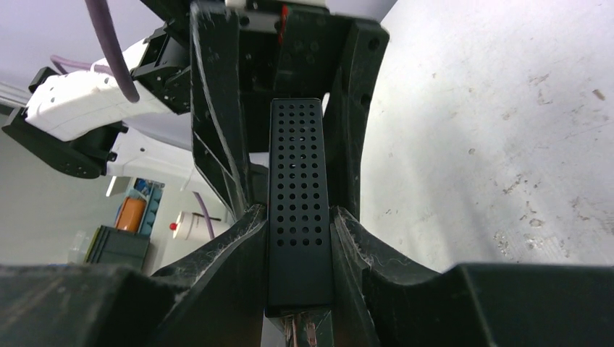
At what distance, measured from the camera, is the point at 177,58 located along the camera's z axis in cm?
27.6

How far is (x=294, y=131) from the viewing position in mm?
156

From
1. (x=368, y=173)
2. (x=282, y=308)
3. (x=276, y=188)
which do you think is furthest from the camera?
(x=368, y=173)

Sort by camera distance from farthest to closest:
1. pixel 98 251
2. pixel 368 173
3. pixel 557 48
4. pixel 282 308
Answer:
pixel 98 251 → pixel 368 173 → pixel 557 48 → pixel 282 308

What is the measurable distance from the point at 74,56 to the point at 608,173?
866 mm

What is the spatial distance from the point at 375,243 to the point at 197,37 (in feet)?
0.397

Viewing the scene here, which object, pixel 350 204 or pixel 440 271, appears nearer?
pixel 350 204

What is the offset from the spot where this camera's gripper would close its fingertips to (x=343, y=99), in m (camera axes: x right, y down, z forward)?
(0.026, -0.062, 0.039)

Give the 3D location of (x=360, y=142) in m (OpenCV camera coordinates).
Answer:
(0.034, -0.019, 0.190)

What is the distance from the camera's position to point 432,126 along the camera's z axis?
395mm

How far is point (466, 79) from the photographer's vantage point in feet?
1.211

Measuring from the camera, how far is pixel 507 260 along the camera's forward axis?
0.269m

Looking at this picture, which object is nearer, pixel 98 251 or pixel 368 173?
pixel 368 173

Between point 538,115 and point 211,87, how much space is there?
291 mm

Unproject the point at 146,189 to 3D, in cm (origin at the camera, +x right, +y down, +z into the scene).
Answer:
(-140.7, 14.3, 278.5)

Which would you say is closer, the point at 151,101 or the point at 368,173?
the point at 151,101

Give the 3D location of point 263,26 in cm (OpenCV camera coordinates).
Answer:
(-2.2, -8.0, 17.1)

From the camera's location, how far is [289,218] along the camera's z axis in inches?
5.02

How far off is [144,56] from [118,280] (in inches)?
12.51

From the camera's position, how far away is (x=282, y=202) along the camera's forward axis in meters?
0.132

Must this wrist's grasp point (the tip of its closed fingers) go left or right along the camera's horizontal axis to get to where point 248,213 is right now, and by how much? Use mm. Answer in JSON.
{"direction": "left", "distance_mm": 20}

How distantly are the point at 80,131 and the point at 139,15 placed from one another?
332 millimetres

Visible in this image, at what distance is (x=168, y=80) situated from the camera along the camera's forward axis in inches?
11.15

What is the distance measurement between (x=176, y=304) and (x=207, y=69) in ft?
0.422

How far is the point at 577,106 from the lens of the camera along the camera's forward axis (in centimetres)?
25.8

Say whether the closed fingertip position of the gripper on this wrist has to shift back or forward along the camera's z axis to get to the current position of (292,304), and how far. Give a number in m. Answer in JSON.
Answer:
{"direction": "back", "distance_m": 0.041}

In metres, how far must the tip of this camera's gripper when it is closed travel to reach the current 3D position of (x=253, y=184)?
0.031
